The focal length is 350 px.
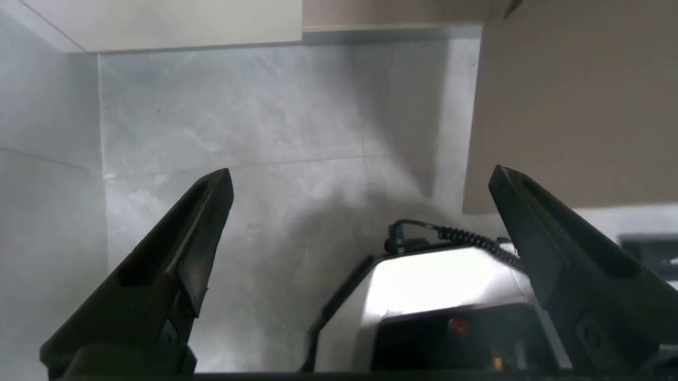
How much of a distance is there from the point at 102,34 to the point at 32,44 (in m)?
0.101

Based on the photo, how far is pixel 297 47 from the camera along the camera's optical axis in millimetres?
765

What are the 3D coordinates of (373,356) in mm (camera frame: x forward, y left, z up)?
(533, -53, -249)

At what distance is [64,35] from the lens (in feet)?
1.773

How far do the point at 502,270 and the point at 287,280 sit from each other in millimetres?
443

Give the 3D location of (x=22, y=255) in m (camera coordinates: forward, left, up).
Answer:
(0.509, 0.469, -0.091)

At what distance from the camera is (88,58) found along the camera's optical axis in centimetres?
67.2

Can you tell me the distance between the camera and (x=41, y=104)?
1.811ft

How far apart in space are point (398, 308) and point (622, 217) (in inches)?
27.53

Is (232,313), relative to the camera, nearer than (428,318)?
No

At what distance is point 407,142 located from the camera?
809 mm

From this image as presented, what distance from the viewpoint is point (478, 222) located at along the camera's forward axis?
0.817 m

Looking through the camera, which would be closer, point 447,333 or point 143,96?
point 447,333

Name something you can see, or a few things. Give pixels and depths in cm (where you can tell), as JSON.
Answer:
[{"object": "grey tiled floor", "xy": [286, 138], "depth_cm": 77.1}, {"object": "cabinet door", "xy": [577, 95]}]

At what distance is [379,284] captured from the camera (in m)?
0.530

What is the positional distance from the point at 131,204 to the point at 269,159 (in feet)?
1.000

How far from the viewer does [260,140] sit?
30.06 inches
